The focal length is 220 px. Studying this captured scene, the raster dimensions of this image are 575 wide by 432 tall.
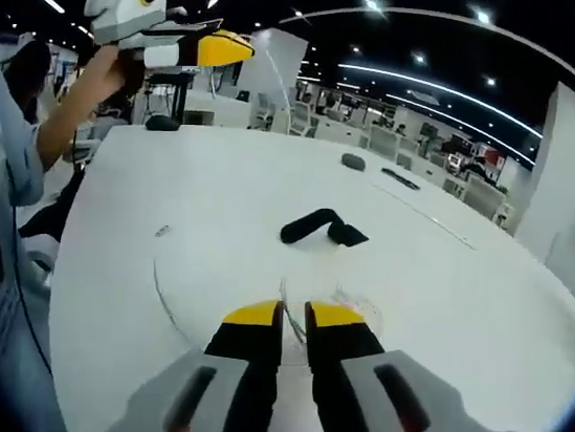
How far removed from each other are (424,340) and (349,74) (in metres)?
5.96

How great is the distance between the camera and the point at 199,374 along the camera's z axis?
52 millimetres

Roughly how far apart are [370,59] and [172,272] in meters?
5.76

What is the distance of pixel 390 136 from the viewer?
7.074 feet

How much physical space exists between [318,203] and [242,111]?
203.1 centimetres

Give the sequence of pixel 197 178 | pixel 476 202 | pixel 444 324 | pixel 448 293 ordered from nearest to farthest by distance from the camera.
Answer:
pixel 444 324 < pixel 448 293 < pixel 197 178 < pixel 476 202

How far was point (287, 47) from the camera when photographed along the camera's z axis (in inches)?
152.07

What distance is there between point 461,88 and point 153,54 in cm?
547.7

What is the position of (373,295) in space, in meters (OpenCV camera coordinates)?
(0.077, 0.072, 0.181)

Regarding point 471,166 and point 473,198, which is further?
point 471,166

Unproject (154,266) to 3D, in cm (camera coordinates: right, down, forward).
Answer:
(-10.1, 4.0, 14.4)

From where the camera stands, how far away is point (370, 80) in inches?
178.03

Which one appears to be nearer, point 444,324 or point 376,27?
point 444,324

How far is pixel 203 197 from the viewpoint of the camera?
252mm

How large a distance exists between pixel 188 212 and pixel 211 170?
129mm

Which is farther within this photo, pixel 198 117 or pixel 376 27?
pixel 376 27

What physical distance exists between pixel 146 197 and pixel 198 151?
0.21 meters

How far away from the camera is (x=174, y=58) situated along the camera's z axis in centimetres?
13.8

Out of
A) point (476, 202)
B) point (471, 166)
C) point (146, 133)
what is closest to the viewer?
point (146, 133)

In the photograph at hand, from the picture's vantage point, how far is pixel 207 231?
0.20 meters

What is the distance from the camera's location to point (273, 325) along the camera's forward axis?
8.7 cm

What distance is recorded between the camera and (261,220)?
24.4 cm

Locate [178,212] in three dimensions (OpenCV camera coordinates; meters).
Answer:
(-0.114, -0.003, 0.212)
